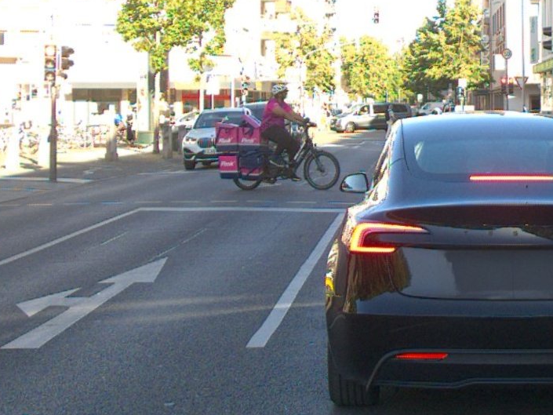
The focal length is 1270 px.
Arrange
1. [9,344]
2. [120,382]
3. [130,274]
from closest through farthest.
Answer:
[120,382]
[9,344]
[130,274]

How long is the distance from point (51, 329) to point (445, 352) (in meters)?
4.12

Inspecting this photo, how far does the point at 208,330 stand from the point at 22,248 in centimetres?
659

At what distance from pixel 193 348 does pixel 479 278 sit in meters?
2.97

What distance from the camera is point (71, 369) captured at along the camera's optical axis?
7728 mm

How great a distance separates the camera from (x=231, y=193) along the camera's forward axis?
2303cm

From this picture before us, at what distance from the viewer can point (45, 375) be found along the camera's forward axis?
7580 mm

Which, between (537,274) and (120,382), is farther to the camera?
(120,382)

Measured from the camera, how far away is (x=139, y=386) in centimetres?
723

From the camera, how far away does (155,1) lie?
146ft

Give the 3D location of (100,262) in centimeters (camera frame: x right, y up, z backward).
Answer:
(-174, -51, -1316)

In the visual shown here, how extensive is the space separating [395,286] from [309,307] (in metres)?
4.09

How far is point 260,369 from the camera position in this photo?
7575mm

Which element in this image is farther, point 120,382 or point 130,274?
point 130,274

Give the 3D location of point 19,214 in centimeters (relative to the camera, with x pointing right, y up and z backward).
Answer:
(-393, -8, -2049)

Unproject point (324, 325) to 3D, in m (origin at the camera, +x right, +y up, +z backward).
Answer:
(0.34, -0.79, -9.09)

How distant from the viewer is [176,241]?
14942 mm

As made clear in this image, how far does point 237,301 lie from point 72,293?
5.39ft

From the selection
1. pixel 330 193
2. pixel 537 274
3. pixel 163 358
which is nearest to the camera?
pixel 537 274

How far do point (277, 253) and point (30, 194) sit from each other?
13.8m

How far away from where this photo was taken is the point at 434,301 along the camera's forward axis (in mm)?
5828

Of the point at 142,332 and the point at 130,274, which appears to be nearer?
the point at 142,332

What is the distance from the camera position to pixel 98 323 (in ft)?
30.1
